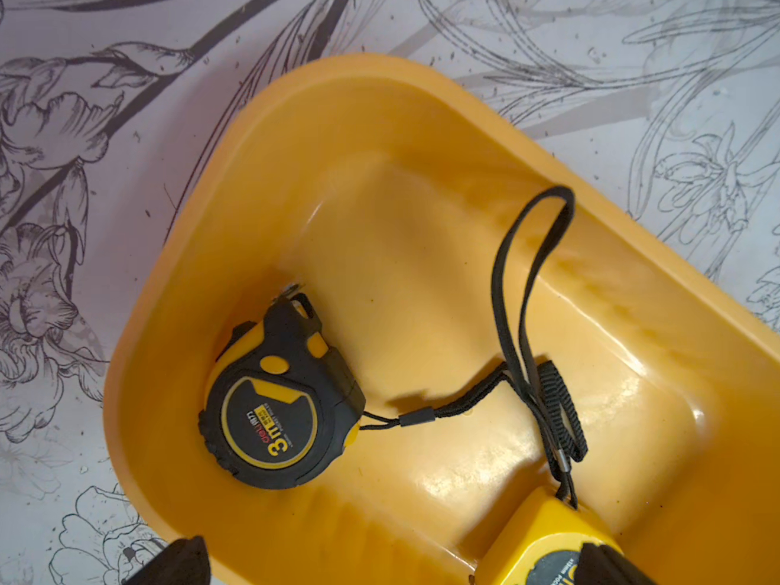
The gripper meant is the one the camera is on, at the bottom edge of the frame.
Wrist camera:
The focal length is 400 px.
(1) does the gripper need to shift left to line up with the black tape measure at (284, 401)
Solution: Yes.
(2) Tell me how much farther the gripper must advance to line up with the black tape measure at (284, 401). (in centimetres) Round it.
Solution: 7 cm.
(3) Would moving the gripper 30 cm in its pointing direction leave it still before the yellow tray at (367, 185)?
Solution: No.
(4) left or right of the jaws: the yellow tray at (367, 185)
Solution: Left.
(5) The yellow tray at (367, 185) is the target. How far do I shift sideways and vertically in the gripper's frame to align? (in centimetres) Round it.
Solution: Left 1 cm, up 7 cm.
